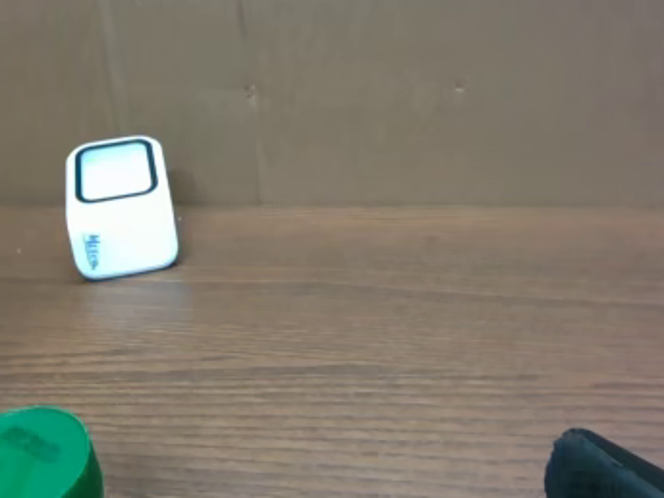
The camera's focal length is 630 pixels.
- What distance is the point at column 230, row 26 from the camera at? Answer in centimeters.
- 57.3 cm
- What depth would a depth sensor at the camera report for the point at column 315, row 493? Answer in centimeters.
- 32.1 cm
- What's the distance to the point at column 261, row 419 from the camera position? Answer in centimeters.
- 36.8 cm
- The point at column 238, row 267 — depth? Answer in centimeters.
- 53.3 cm
